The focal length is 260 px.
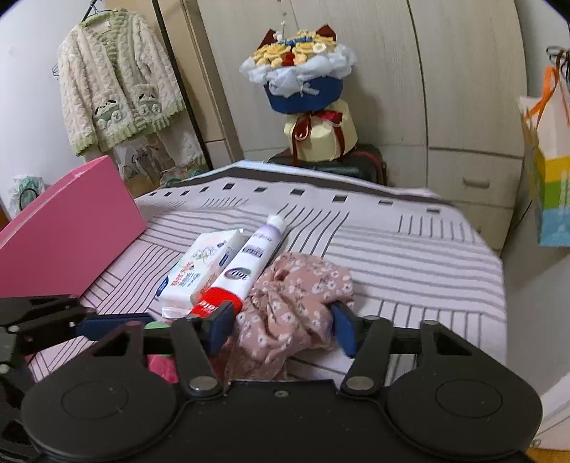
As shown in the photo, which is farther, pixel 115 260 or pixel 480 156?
pixel 480 156

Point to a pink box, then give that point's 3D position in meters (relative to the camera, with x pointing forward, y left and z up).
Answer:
(68, 235), at (0.225, 0.237, 0.014)

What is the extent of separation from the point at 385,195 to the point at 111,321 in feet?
0.990

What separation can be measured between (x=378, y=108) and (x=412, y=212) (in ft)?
2.062

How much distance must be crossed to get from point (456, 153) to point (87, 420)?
93.5 cm

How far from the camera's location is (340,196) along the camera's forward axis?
0.997ft

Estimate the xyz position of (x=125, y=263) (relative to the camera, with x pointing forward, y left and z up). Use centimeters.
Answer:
(27.9, 18.6, -1.9)

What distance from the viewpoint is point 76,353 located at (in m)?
0.183

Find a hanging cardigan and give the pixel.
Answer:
[114, 82]

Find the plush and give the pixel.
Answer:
(160,367)

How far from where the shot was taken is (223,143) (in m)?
1.201

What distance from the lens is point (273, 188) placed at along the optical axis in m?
0.340

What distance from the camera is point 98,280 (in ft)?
0.872

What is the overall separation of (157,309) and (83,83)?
108.9 centimetres

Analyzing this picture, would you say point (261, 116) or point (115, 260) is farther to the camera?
point (261, 116)

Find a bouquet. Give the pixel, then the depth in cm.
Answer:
(306, 89), 53.6 cm

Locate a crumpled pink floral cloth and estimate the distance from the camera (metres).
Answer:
[296,296], 0.136 metres

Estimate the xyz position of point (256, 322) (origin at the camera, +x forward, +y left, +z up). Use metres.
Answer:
(0.125, 0.012, -0.036)

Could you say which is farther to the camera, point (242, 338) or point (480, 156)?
point (480, 156)

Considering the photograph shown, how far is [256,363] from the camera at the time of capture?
0.112 meters

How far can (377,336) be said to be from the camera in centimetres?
8.4

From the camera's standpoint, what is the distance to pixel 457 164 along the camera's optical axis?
2.267 feet
